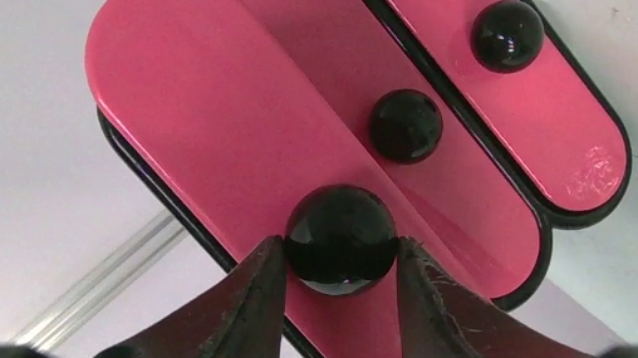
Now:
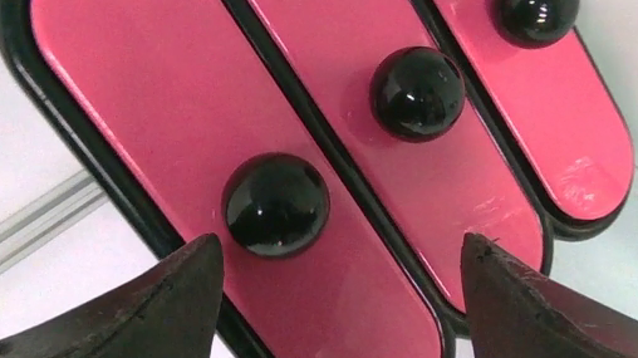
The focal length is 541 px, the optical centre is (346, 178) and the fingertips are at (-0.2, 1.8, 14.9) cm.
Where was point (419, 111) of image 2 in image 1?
[406, 140]
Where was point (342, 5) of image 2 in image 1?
[344, 61]
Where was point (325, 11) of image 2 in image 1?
[331, 69]
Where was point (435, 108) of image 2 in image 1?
[417, 137]
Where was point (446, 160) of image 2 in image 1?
[443, 173]
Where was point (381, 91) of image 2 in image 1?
[374, 128]
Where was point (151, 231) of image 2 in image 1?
[225, 260]
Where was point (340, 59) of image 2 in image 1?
[345, 104]
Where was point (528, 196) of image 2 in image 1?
[523, 196]
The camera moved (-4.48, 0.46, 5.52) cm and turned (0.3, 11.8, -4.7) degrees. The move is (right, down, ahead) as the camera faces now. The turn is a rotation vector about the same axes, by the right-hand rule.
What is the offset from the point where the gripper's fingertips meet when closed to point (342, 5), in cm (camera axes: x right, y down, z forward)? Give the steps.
Same point in image 1: (344, 61)
Lens distortion: small
With the camera's turn undone = (344, 61) rotated by (-0.3, -11.8, 4.7) degrees = (241, 57)
Disparity in x = 241 - 342 = -101 px
Pixels from centre = 241 - 346 = -105 px
Depth = (focal length * move right - pixels from centre * move ahead) / disparity = (541 * (-4.48) - (-105) * 5.52) / (-101) = (-2423.68 - (-579.6)) / (-101) = -1844.08 / (-101) = 18.3 cm
Right of the camera = (x - centre x) * depth / focal length = (342 - 346) * 18.3 / 541 = -0.1 cm
Down from the camera = (y - centre y) * depth / focal length = (5 - 178) * 18.3 / 541 = -5.9 cm
From the fingertips = (right, down, depth) - fingertips = (-0.1, -5.9, 18.3) - (-0.2, 1.8, 14.9) = (0.1, -7.7, 3.4) cm
Between the fingers? no
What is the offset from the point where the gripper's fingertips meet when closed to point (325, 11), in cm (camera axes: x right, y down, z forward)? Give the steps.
Same point in image 1: (331, 69)
Lens distortion: small
With the camera's turn undone = (331, 69) rotated by (-0.3, -11.8, 4.7) degrees = (227, 64)
Disparity in x = 227 - 325 = -98 px
Pixels from centre = 227 - 346 = -119 px
Depth = (focal length * move right - pixels from centre * move ahead) / disparity = (541 * (-4.48) - (-119) * 5.52) / (-98) = (-2423.68 - (-656.88)) / (-98) = -1766.8 / (-98) = 18.0 cm
Right of the camera = (x - centre x) * depth / focal length = (325 - 346) * 18.0 / 541 = -0.7 cm
Down from the camera = (y - centre y) * depth / focal length = (11 - 178) * 18.0 / 541 = -5.6 cm
From the fingertips = (right, down, depth) - fingertips = (-0.7, -5.6, 18.0) - (-0.2, 1.8, 14.9) = (-0.5, -7.4, 3.1) cm
Between the fingers? no
